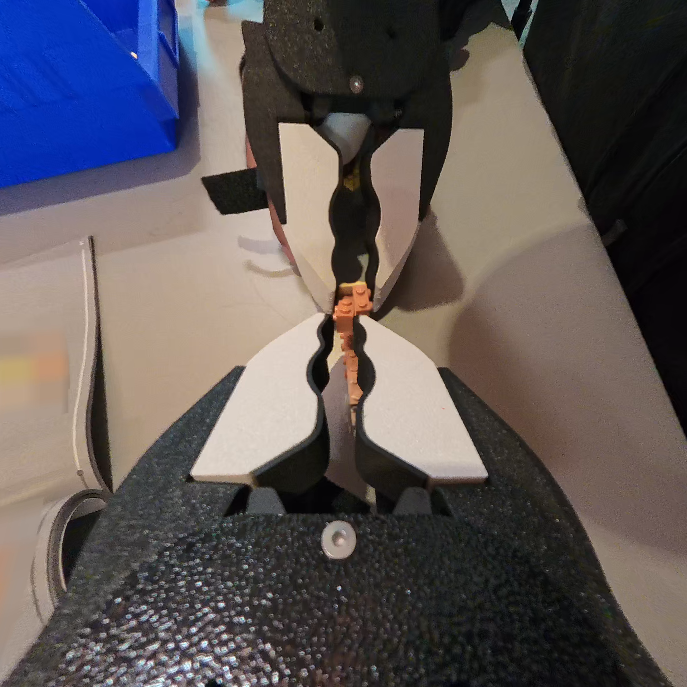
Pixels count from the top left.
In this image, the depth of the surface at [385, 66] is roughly 0.121 meters.
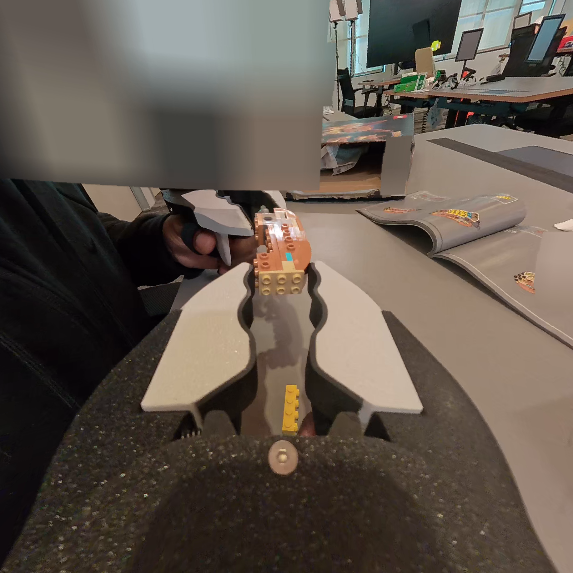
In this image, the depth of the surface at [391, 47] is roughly 4.556 meters.
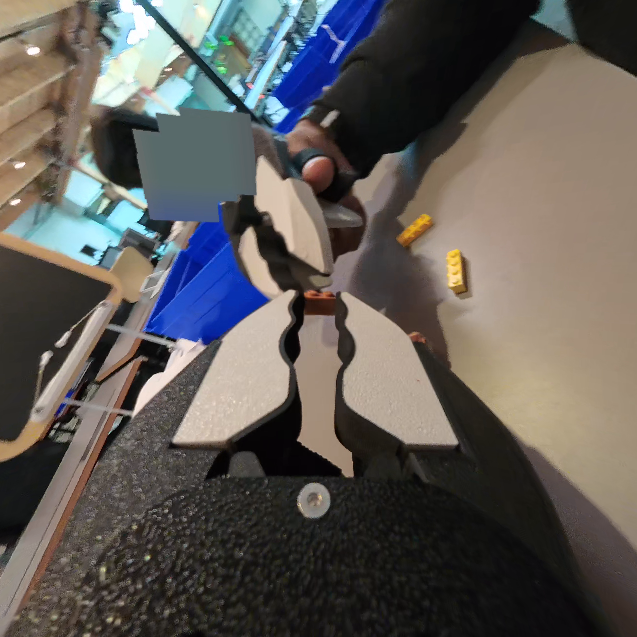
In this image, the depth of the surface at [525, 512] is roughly 0.051 meters.
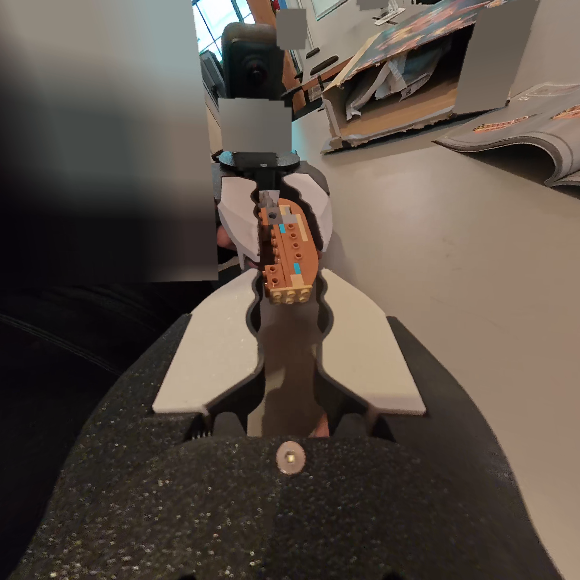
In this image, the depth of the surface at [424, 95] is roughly 0.413 meters.
